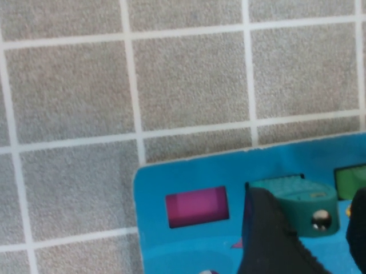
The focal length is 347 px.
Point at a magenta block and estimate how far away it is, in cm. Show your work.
Location: (195, 206)
Opposite edges: (167, 212), (226, 202)
Size in pixels = sqrt((226 - 167)^2 + (212 - 202)^2) = 60 px
Real size: about 2.5 cm
Distance = focal length * real size / size in pixels = 347 * 2.5 / 60 = 14.5 cm
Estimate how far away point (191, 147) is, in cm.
14.7
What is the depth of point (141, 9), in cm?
14.2
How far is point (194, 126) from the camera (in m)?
0.15
